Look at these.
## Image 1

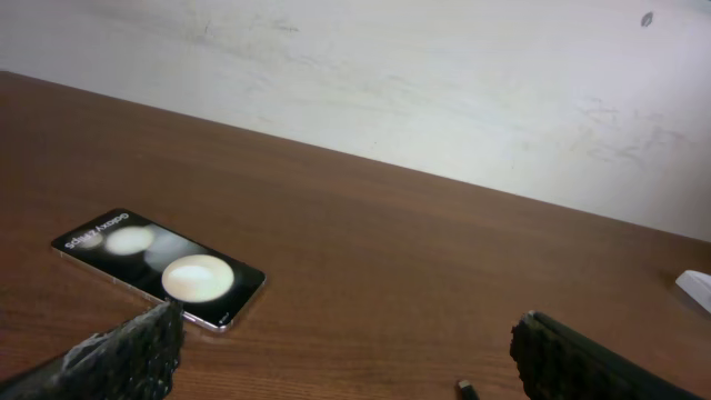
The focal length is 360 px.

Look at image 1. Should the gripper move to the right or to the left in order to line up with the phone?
left
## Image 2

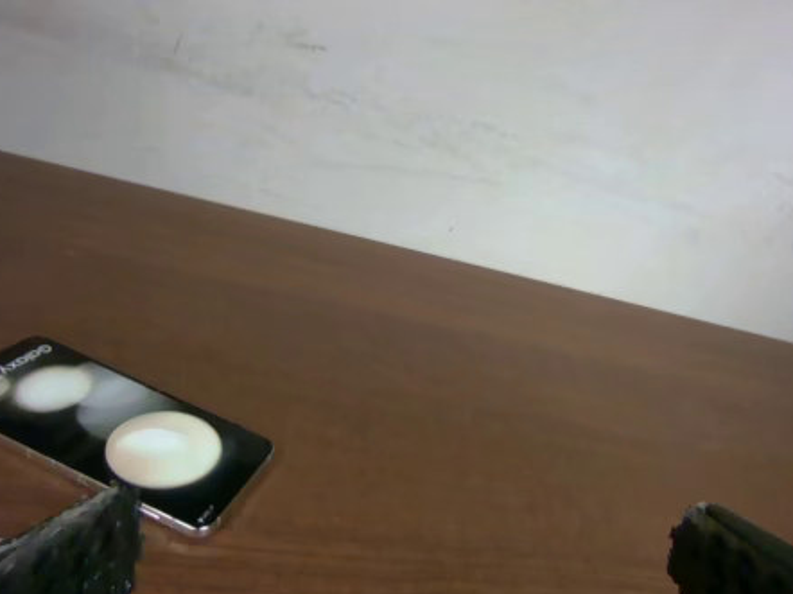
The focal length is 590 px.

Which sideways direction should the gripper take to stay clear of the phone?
right
